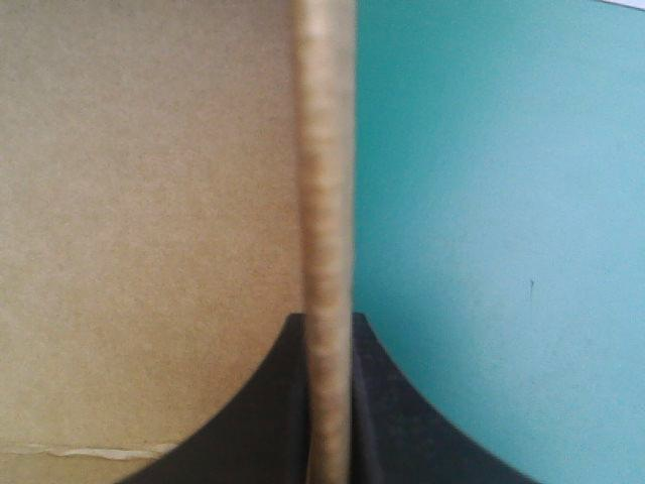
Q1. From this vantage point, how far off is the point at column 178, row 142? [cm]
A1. ~18.6 cm

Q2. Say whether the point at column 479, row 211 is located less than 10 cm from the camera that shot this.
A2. no

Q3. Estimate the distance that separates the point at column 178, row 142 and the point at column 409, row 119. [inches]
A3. ~9.4 in

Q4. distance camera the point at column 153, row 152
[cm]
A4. ~18.8 cm

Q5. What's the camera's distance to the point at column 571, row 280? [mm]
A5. ~314 mm

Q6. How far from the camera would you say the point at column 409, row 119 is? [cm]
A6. ~38.6 cm

